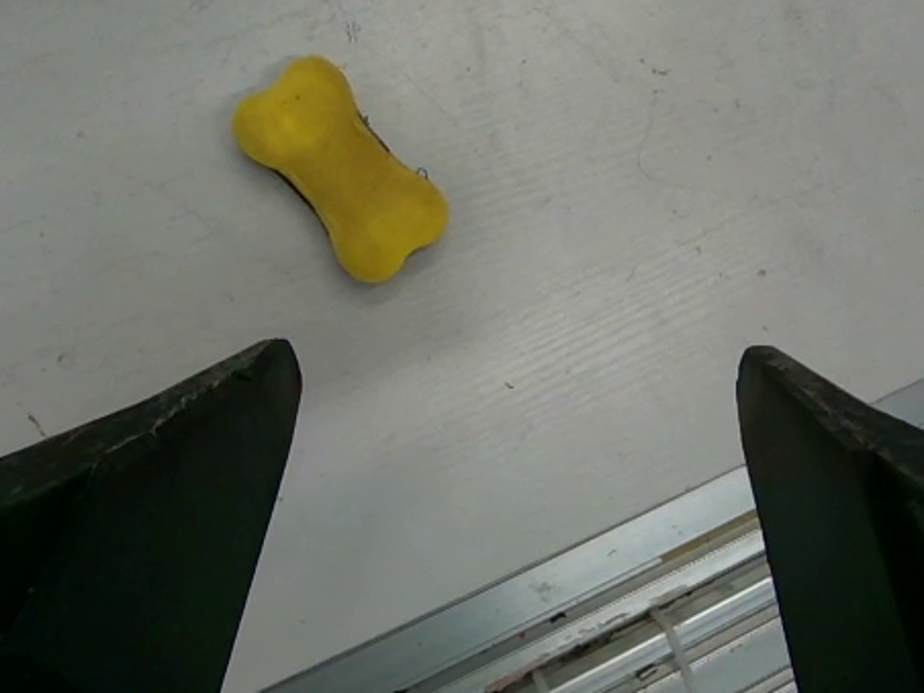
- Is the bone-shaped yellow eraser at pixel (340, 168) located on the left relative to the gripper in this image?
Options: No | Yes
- Yes
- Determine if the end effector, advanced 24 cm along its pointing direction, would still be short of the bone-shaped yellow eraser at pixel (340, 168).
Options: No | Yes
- No
